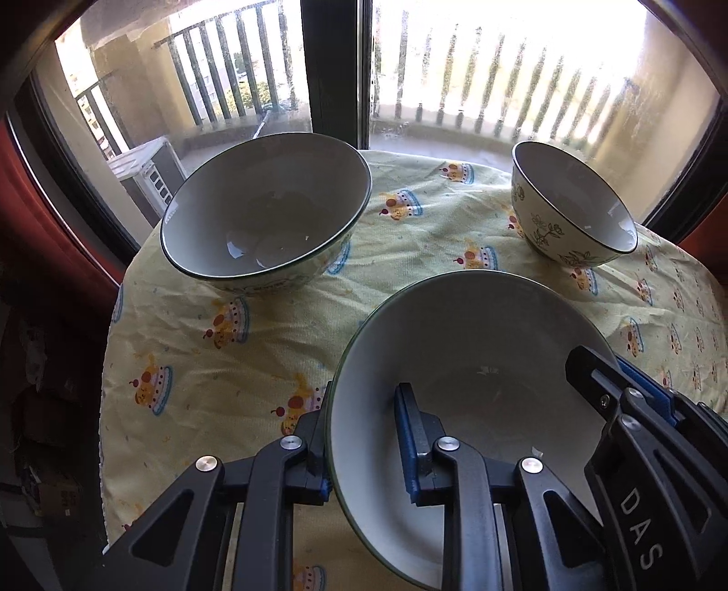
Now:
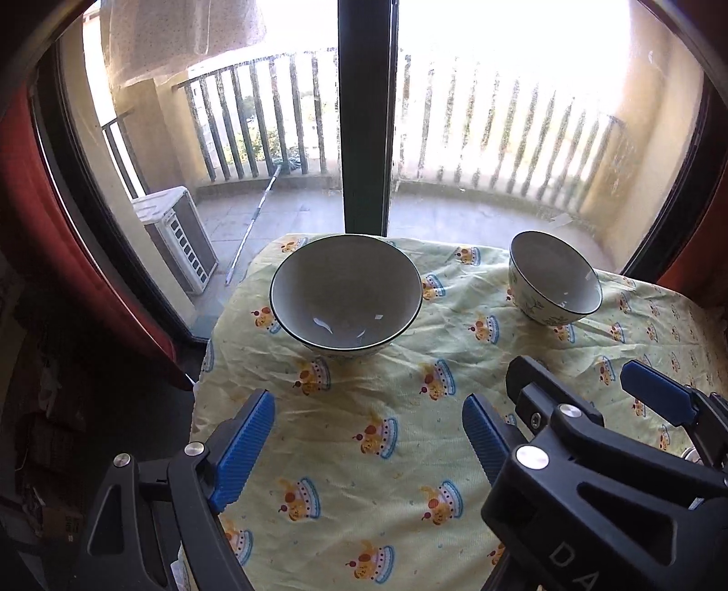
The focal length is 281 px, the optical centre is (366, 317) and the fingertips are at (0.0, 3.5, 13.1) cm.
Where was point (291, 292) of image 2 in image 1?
[197, 214]
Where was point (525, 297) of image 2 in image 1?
[536, 221]
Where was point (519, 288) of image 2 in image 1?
[527, 207]
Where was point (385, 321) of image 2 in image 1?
[322, 240]
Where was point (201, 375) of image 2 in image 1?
[110, 327]
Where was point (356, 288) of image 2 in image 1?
[289, 201]
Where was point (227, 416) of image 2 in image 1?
[132, 376]
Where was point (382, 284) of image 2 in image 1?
[324, 193]
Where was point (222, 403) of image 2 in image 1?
[128, 360]
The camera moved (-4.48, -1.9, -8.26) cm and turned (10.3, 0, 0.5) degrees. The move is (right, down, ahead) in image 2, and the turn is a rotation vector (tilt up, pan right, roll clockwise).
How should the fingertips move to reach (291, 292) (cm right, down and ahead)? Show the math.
In image 1: (197, 214)
Lens distortion: too large to triangulate
Depth by eye ≈ 24.4 cm
Right of the camera ≈ -6.7 cm
Down from the camera ≈ -2.2 cm
From the fingertips = (right, down, depth) - fingertips = (-6.7, -2.2, 24.4) - (0.0, 3.5, 13.1) = (-6.7, -5.7, 11.3) cm
Would closing now pinch that exact spot? no
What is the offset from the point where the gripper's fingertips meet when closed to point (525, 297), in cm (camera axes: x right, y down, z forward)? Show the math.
In image 1: (536, 221)
Lens distortion: too large to triangulate
Depth by eye ≈ 25.4 cm
Right of the camera ≈ 16.3 cm
Down from the camera ≈ -2.1 cm
From the fingertips = (right, down, depth) - fingertips = (16.3, -2.1, 25.4) - (0.0, 3.5, 13.1) = (16.3, -5.6, 12.3) cm
Would closing now pinch that exact spot? no
